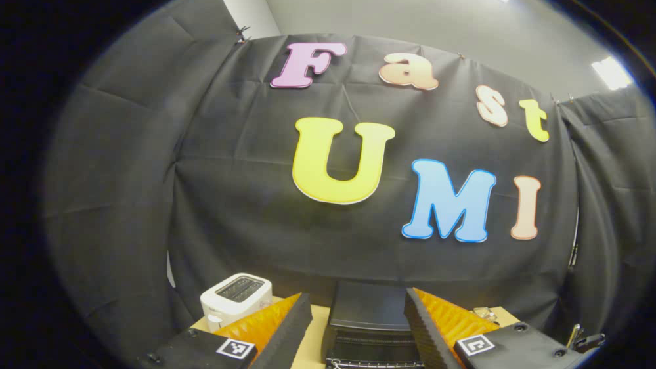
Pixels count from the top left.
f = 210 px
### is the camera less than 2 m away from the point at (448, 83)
yes

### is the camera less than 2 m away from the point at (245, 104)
yes

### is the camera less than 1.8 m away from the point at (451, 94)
yes

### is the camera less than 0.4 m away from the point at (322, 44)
no

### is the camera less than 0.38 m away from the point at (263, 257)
no

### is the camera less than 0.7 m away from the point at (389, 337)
yes

